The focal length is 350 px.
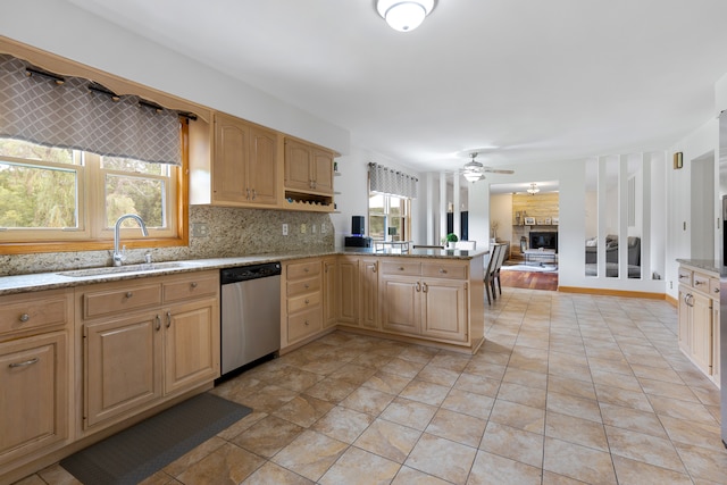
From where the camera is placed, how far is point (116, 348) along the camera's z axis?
187 cm

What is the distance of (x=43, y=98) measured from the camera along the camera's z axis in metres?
1.96

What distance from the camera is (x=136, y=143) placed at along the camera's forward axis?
2439mm

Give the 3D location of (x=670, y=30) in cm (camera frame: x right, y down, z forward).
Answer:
(196, -136, 220)

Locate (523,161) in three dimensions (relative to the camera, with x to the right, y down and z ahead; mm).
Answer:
(2940, -1485, 6355)

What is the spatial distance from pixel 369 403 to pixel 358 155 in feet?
12.6

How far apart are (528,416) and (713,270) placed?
1606 millimetres

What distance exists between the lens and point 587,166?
22.4ft

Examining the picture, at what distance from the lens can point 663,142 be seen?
488 cm

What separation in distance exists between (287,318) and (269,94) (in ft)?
6.78

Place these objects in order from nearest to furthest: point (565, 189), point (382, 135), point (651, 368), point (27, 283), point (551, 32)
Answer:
point (27, 283)
point (551, 32)
point (651, 368)
point (382, 135)
point (565, 189)

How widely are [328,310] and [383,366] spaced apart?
3.24 ft

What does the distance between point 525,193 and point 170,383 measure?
12365 millimetres

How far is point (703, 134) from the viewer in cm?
404

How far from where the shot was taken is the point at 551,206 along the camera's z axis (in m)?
11.8

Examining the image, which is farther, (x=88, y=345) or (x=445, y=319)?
(x=445, y=319)

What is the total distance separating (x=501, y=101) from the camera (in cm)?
341

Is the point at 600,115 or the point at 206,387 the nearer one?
the point at 206,387

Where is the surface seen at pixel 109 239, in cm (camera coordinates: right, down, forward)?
(-177, -2, 240)

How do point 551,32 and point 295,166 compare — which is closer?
point 551,32

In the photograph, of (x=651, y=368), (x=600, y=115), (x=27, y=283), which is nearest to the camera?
(x=27, y=283)

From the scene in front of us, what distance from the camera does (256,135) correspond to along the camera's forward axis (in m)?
3.07

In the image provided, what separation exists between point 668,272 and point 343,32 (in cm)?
588
